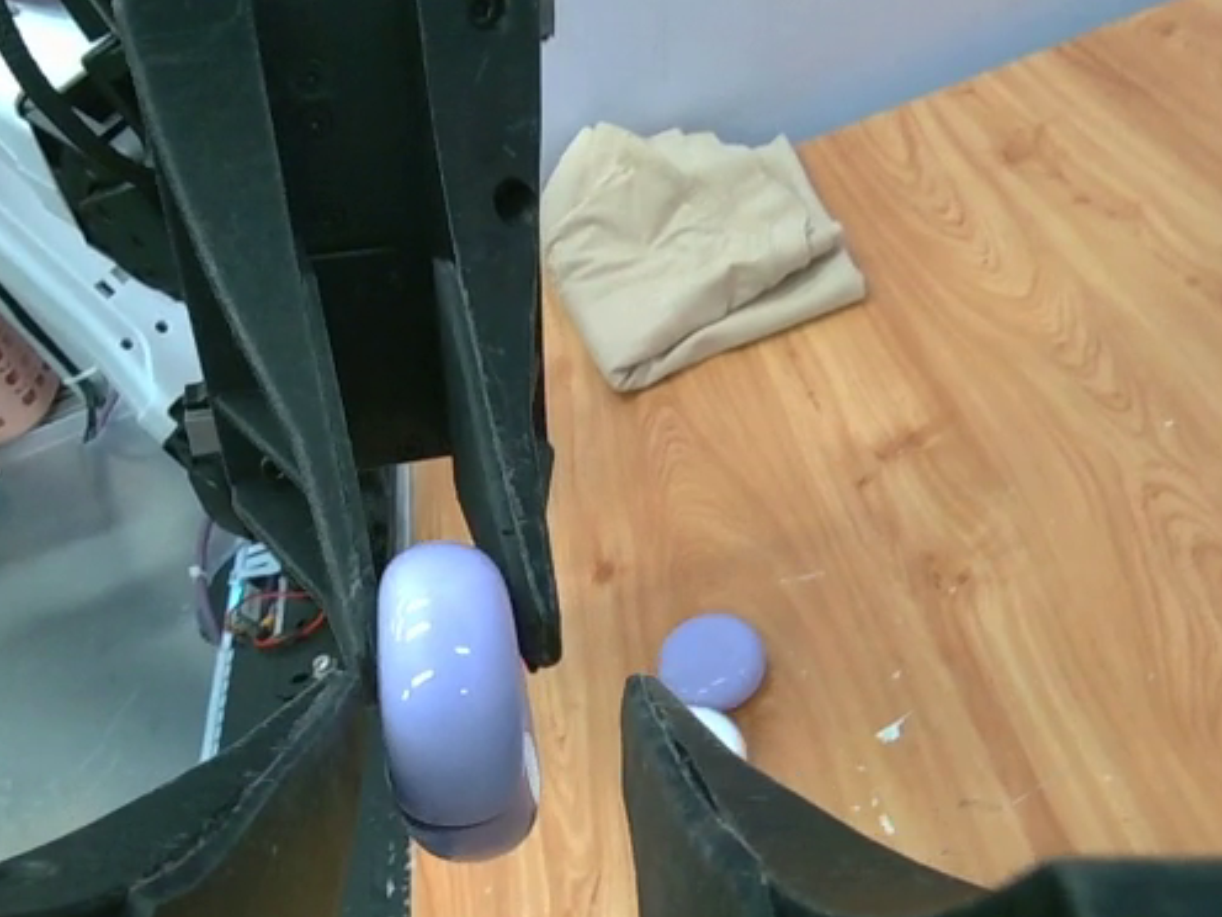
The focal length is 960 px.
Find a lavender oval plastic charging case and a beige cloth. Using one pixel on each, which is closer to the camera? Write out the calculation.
Lavender oval plastic charging case: pixel (454, 701), depth ≈ 13.3 cm
Beige cloth: pixel (691, 245), depth ≈ 63.1 cm
Compare the depths: 13.3 < 63.1
Answer: lavender oval plastic charging case
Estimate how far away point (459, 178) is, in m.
0.166
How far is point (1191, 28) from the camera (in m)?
0.624
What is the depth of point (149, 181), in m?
0.291
